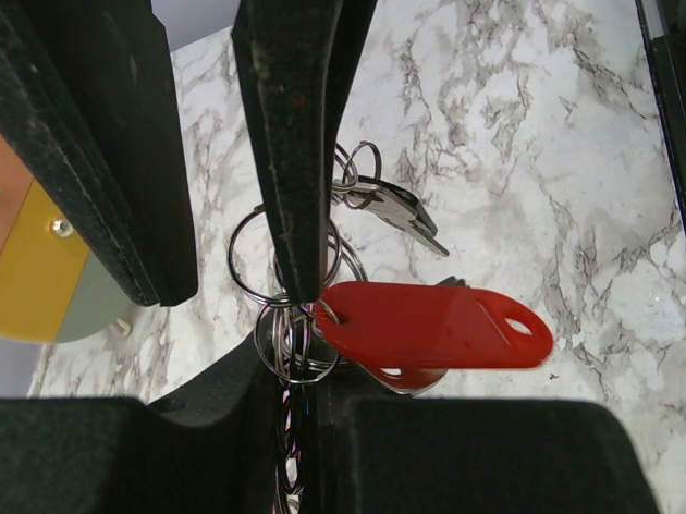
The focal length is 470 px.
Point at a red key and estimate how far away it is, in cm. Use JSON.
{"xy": [412, 326], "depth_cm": 9.4}
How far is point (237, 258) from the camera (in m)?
0.525
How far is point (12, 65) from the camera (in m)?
0.050
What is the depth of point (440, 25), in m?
0.501
